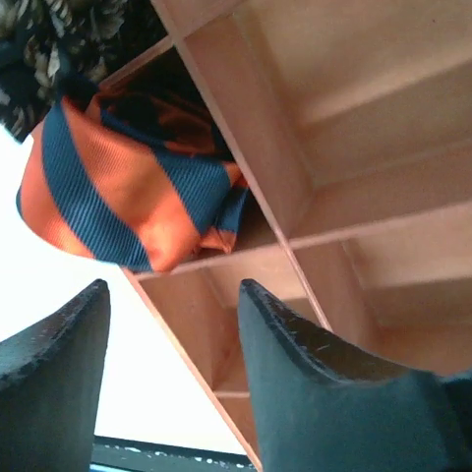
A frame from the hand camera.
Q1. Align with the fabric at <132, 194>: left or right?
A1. left

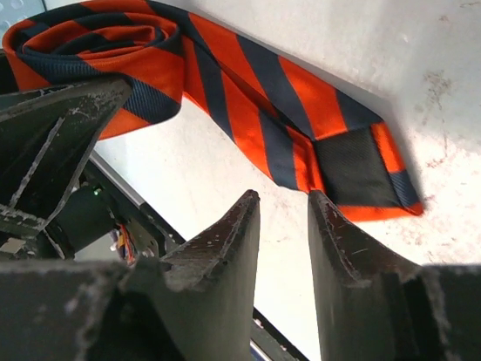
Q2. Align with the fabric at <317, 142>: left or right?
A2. right

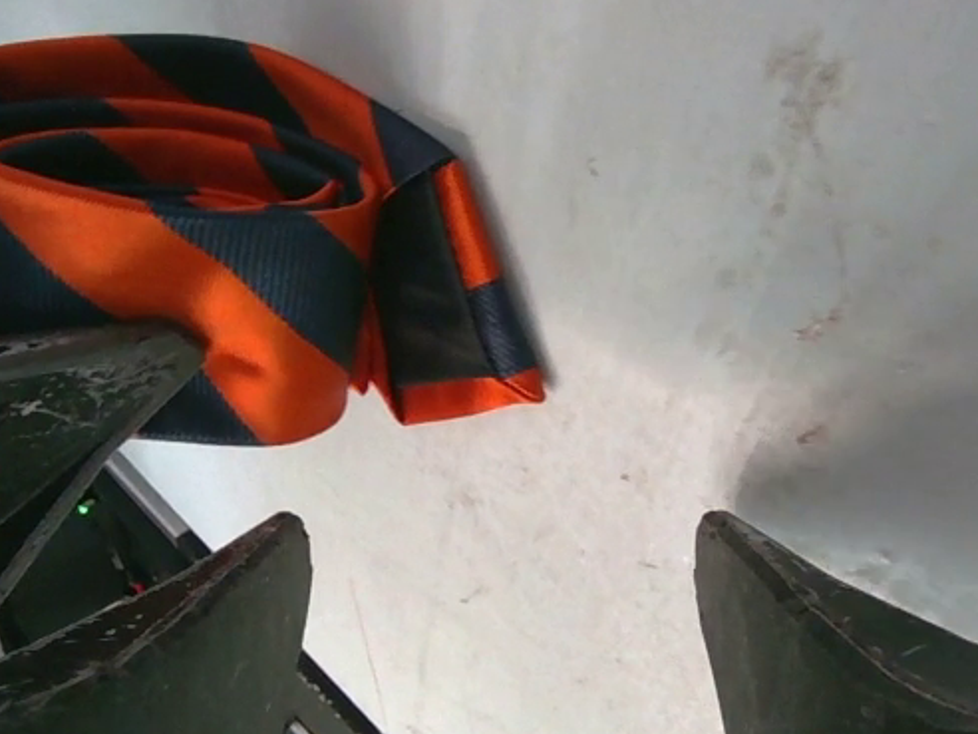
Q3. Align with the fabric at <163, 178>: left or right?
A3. left

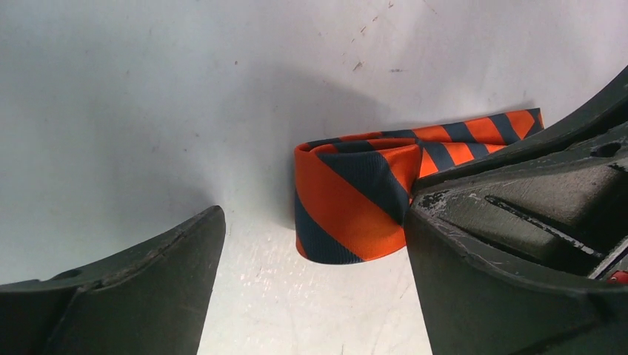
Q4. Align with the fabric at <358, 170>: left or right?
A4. right

